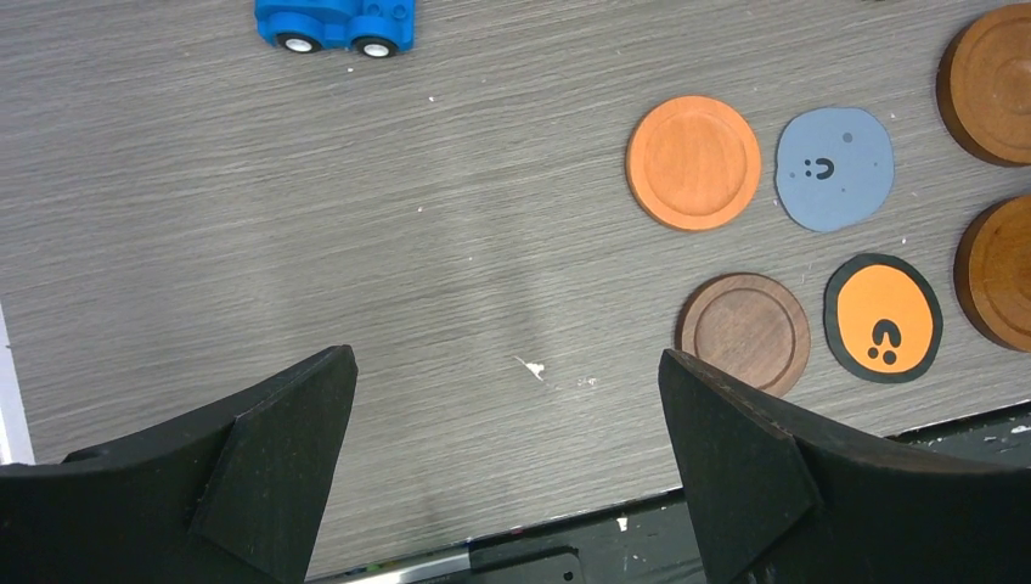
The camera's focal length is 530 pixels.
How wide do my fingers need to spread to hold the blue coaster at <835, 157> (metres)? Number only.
0.084
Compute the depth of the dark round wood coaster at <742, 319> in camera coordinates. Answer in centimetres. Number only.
34.5
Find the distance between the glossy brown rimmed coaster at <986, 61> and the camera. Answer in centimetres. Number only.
35.3
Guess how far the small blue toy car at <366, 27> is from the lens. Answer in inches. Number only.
12.2
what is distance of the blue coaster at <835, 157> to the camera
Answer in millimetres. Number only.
354
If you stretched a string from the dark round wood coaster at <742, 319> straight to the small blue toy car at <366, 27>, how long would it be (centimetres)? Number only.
29.9
